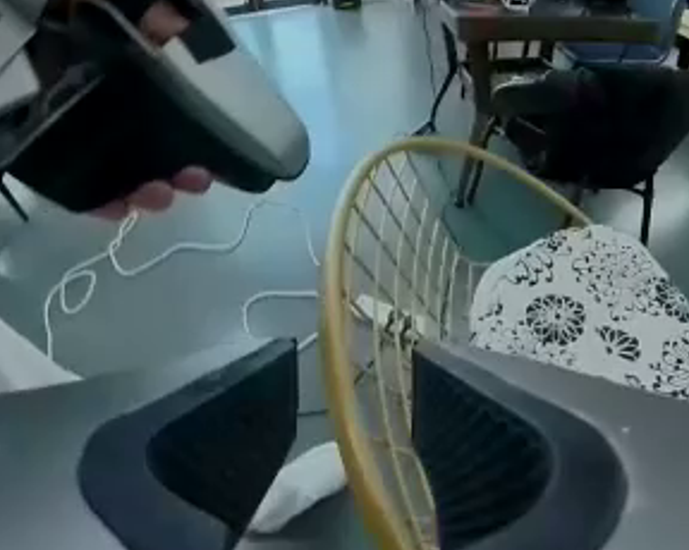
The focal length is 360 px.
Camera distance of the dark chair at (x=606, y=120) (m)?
around 0.455 meters
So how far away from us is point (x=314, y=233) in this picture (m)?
around 1.232 meters
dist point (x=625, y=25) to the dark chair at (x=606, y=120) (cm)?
around 52.4 centimeters
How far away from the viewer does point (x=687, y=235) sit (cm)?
around 102.7 centimeters
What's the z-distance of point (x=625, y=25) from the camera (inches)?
around 25.0 inches
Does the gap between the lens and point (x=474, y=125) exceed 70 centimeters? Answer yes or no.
yes
